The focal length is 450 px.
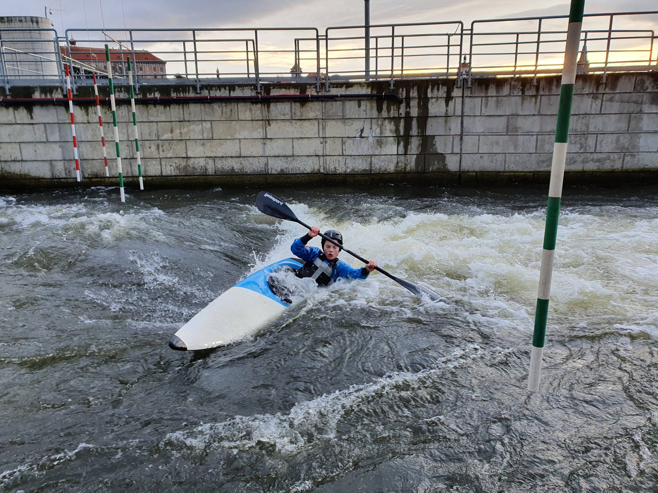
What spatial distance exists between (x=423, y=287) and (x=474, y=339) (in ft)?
3.53

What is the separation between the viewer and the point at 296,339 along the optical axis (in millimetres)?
3840

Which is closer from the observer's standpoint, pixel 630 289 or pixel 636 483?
pixel 636 483

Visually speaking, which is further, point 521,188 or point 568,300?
point 521,188

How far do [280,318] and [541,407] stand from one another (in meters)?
2.28

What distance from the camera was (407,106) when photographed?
1009 cm

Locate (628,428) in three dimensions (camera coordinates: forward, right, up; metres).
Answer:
(2.62, 1.75, -1.07)

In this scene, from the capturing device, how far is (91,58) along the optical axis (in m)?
11.1

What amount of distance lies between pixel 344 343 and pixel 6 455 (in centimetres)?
233

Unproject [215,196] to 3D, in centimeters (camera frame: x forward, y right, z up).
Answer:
(951, -242, 106)

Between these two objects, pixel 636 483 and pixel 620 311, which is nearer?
pixel 636 483

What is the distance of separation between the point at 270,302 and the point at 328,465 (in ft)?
6.64

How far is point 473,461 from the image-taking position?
7.88 ft

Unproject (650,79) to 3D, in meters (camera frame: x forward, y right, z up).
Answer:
(9.70, 6.96, 3.61)

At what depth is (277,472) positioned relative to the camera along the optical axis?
234 centimetres

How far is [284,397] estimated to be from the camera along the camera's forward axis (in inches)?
118

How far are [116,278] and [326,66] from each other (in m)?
7.03

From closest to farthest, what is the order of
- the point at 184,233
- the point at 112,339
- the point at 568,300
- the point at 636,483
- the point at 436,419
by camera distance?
the point at 636,483 < the point at 436,419 < the point at 112,339 < the point at 568,300 < the point at 184,233

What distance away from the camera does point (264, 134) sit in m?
10.2

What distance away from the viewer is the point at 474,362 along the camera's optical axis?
11.1 ft

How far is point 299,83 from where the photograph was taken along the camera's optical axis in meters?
9.97

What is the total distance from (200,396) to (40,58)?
1064 centimetres

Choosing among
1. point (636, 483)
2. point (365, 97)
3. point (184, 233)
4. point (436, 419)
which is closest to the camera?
point (636, 483)
